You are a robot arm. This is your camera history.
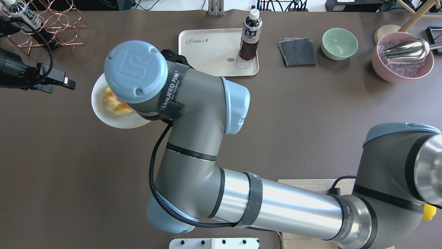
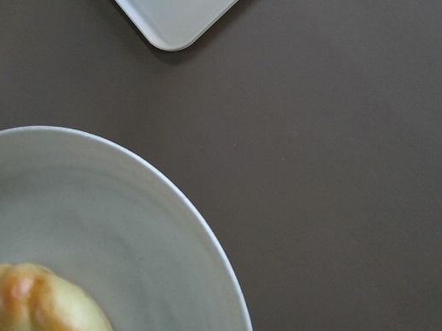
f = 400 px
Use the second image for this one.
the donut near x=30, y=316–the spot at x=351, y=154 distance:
282 mm
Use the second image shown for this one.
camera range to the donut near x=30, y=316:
177 mm
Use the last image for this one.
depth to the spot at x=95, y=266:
197 mm
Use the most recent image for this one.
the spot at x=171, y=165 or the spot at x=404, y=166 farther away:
The spot at x=171, y=165
